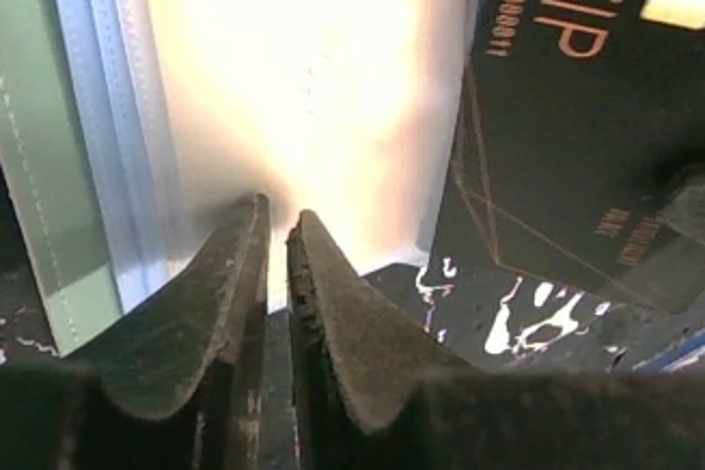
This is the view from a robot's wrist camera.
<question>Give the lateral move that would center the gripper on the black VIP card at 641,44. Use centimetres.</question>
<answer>Right 6 centimetres.</answer>
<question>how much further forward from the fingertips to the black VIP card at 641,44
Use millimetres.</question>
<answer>8 millimetres.</answer>
